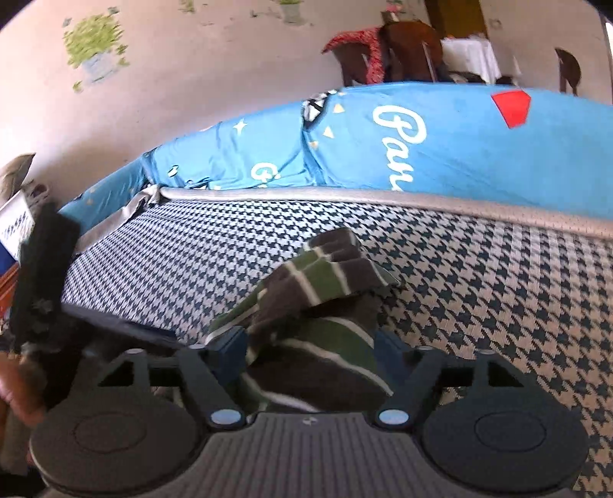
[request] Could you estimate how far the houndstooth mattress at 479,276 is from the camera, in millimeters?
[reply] approx. 248 millimeters
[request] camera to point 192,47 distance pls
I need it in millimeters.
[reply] approx. 1094 millimeters
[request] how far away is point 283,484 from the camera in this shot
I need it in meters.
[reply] approx. 0.039 meters
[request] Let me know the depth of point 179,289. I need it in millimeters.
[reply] approx. 396 millimeters
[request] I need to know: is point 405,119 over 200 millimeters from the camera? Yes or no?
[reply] yes
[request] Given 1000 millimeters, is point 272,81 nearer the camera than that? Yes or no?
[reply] no
